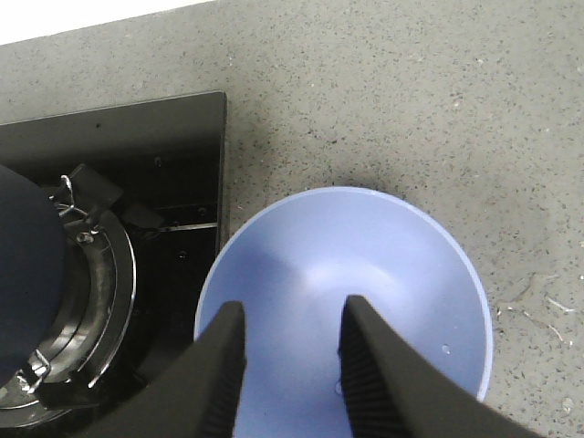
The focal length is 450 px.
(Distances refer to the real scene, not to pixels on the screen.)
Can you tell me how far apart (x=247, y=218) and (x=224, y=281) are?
0.090 metres

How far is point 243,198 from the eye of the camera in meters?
0.349

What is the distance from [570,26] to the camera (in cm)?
33.7

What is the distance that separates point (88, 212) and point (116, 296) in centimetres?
6.9

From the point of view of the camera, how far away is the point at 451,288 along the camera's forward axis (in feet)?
0.809

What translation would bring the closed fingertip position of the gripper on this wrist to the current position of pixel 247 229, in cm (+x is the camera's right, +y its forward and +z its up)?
(-2.8, 14.1, 2.0)

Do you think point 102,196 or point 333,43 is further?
point 333,43

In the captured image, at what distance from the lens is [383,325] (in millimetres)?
96

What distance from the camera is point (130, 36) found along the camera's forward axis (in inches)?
17.52

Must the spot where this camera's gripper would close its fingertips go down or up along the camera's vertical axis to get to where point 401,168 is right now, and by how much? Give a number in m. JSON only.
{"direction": "up", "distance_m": 0.062}

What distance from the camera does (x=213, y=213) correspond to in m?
0.343

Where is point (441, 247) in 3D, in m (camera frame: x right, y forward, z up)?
(0.078, 0.240, -0.020)

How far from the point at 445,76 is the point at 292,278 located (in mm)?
196

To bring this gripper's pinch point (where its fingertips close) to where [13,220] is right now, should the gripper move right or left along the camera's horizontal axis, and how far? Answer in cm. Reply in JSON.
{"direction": "left", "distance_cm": 15.6}

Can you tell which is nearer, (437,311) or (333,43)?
(437,311)

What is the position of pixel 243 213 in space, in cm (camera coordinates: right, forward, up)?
(-4.1, 34.5, -0.3)

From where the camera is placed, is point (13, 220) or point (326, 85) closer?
point (13, 220)

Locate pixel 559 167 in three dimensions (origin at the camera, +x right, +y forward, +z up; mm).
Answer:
(176, 301, 28)

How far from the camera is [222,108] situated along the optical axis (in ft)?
1.244

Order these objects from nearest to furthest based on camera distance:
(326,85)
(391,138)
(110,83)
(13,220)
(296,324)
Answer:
1. (13,220)
2. (296,324)
3. (391,138)
4. (326,85)
5. (110,83)

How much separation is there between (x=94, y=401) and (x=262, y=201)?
0.587 feet

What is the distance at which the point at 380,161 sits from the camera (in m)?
0.333

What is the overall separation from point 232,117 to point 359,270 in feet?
0.575

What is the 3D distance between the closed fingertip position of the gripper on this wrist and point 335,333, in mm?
179

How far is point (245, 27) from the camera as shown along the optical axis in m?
0.415

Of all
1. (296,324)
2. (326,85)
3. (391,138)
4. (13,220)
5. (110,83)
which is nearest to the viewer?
(13,220)

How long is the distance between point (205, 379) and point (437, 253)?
19.3 centimetres
